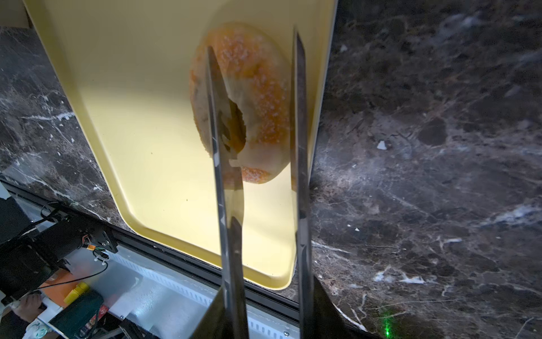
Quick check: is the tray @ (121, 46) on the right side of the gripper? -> nope
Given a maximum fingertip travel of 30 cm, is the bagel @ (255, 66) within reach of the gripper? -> yep
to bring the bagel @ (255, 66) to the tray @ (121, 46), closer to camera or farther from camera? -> farther
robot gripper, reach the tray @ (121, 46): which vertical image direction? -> up
